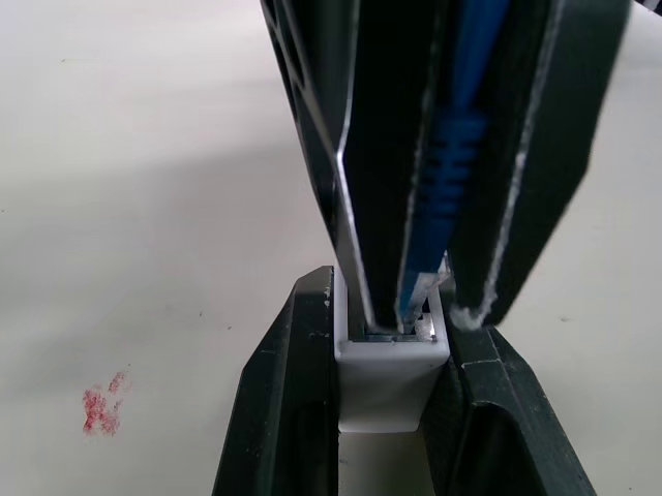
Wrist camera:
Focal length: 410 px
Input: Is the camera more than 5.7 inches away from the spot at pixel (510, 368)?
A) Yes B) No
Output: B
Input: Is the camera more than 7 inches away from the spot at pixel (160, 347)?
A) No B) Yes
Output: A
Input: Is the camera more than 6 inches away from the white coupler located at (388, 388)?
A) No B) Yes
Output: A
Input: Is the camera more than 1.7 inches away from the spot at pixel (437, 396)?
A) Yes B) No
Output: A
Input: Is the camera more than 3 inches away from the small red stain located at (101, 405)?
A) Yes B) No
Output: A
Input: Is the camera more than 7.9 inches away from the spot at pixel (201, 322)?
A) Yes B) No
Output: B
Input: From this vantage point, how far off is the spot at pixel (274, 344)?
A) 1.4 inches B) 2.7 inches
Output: B
